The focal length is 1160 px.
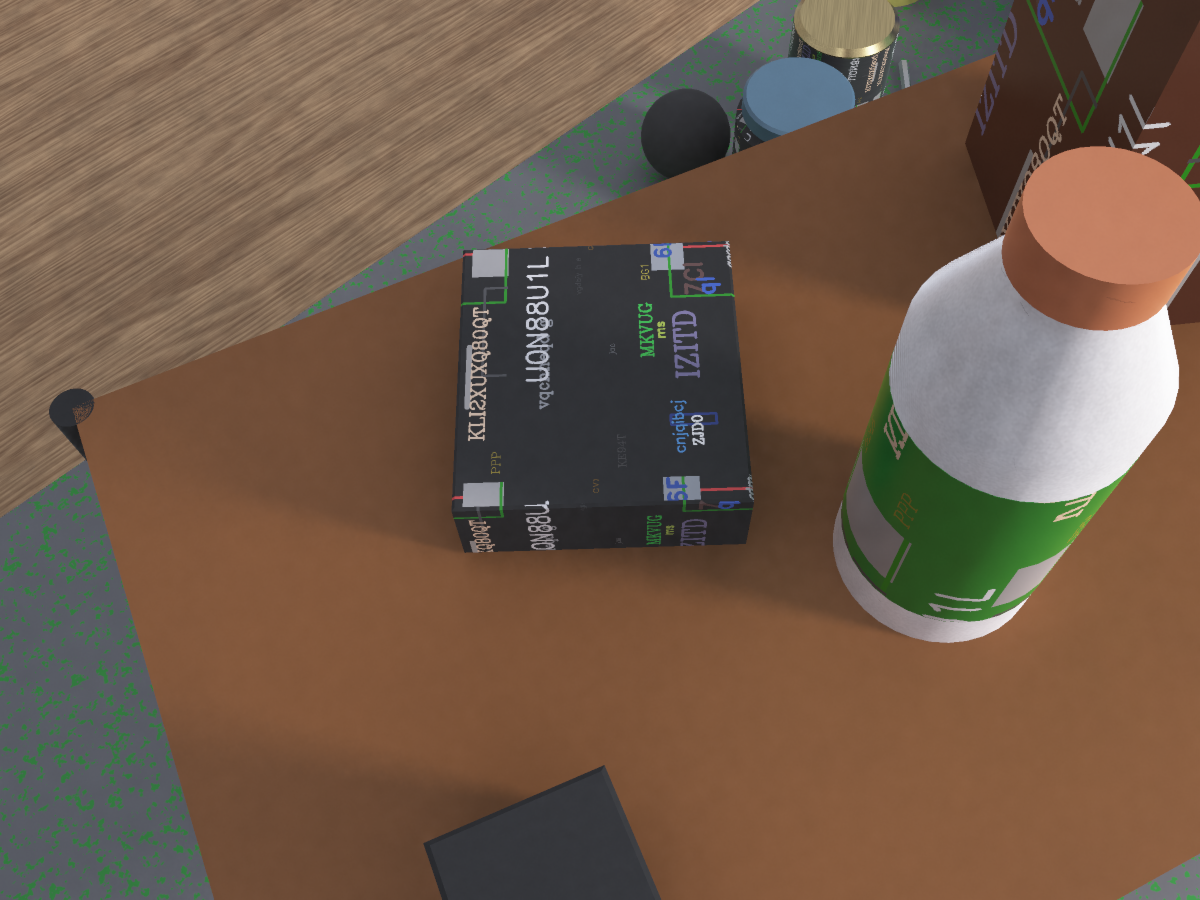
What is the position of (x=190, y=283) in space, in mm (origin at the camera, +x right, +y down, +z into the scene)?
(-618, -251, 1753)

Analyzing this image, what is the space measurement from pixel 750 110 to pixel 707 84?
0.205 meters

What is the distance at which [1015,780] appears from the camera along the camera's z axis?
0.932 feet

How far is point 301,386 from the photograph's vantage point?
1.134 ft

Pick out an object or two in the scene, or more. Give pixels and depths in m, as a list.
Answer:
- bottle [1018, 397]: 0.213 m
- ball [684, 132]: 0.835 m

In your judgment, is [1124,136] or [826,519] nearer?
[1124,136]

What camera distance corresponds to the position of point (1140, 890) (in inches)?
24.94

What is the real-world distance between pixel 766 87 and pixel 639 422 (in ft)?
1.695

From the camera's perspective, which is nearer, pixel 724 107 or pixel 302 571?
pixel 302 571

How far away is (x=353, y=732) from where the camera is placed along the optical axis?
0.966 feet

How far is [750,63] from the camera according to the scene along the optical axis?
0.949 metres

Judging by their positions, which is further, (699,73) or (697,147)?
(699,73)

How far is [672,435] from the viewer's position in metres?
0.303

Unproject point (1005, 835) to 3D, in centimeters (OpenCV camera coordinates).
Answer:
(9.7, 9.2, 27.8)

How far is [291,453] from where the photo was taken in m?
0.334

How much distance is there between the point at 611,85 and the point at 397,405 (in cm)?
169.8

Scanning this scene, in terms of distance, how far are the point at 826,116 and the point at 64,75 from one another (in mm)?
1679

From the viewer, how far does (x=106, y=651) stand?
71.7 centimetres
